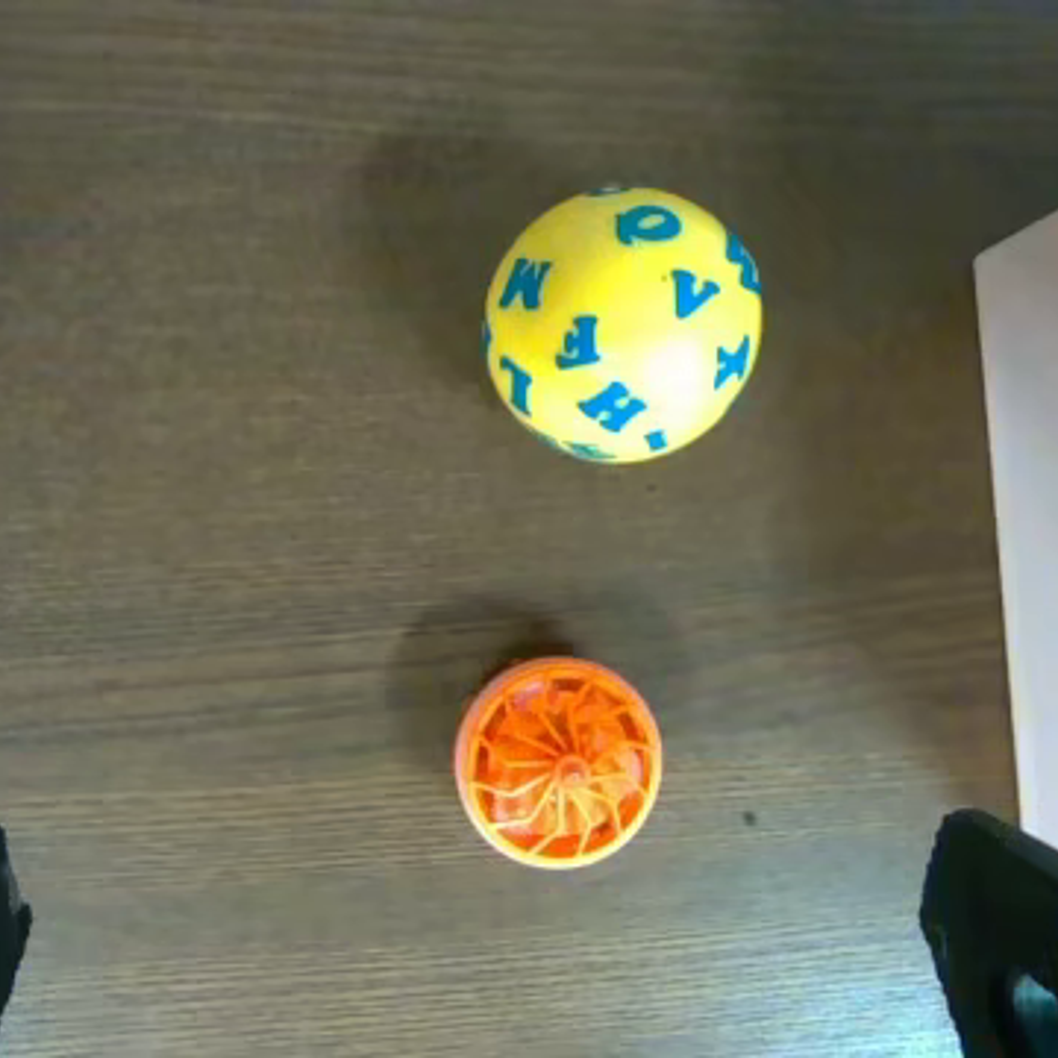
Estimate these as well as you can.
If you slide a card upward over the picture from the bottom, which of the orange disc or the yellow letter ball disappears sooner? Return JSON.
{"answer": "the orange disc"}
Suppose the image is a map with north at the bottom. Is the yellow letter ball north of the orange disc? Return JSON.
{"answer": "no"}
